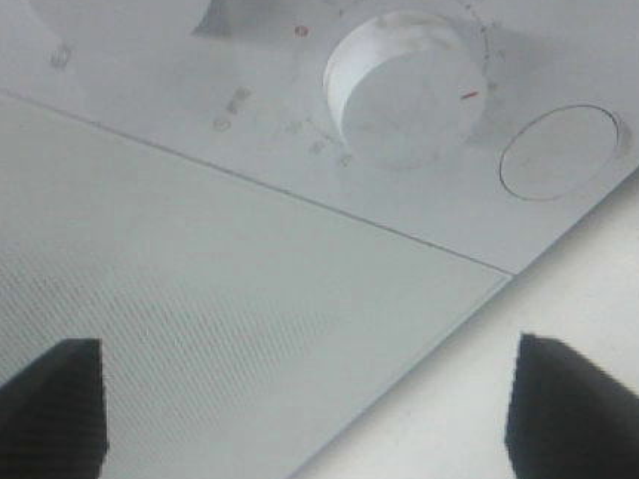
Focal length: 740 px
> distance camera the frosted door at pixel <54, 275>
~0.215 m
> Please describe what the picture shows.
The picture shows a tilted close-up of a pale appliance front, with a knob and printed markings on a grey panel beside a finely patterned section, and two dark gripper fingers at the lower corners.
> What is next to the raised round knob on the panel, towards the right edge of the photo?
A flat circle with a dark outline
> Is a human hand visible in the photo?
No, there is no human hand visible.
